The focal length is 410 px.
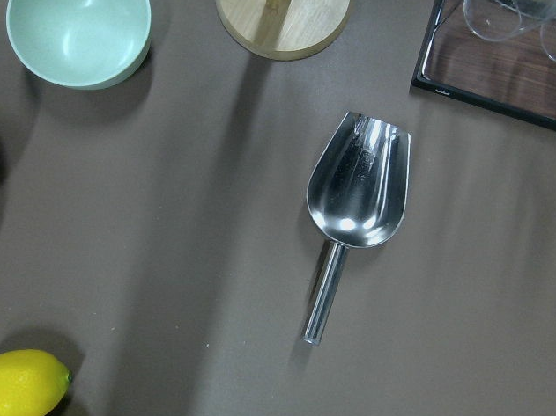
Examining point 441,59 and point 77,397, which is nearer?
point 77,397

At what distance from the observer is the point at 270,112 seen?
1.425ft

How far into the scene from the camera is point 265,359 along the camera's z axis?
1.360 feet

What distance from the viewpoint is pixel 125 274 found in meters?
0.417

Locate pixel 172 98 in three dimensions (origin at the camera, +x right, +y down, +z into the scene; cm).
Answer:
(-11.2, -11.7, 43.3)

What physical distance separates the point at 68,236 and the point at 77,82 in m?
0.156

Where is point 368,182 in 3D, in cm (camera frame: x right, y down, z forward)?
(9.0, -2.5, 40.2)

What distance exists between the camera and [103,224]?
42.1cm

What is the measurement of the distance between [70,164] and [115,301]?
0.149 metres

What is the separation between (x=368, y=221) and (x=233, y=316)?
0.167 m

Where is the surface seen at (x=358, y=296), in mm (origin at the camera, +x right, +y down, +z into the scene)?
(83, 92, 422)

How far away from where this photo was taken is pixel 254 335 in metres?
0.416

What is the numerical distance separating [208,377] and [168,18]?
0.381m

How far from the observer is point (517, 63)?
43.7cm

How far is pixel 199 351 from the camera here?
41.3 centimetres

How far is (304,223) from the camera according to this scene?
1.401 ft

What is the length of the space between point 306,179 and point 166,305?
0.194 meters

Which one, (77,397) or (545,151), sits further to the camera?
(545,151)

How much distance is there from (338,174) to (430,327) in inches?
7.31

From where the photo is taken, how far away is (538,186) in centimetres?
43.5
